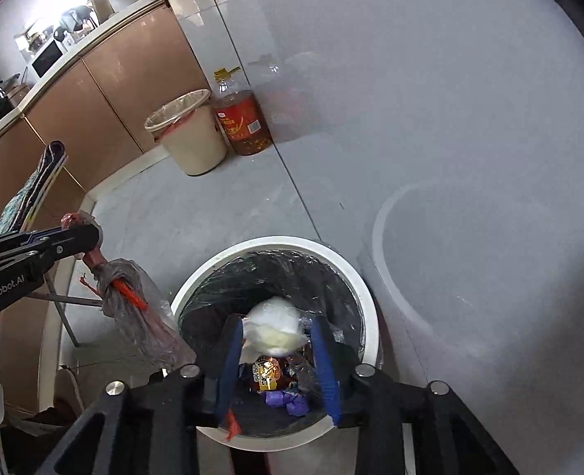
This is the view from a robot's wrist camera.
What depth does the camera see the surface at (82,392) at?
About 480 mm.
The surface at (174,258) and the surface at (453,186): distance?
About 764 mm.
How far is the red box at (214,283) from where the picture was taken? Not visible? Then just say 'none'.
none
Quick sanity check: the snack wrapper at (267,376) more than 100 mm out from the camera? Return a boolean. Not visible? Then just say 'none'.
True.
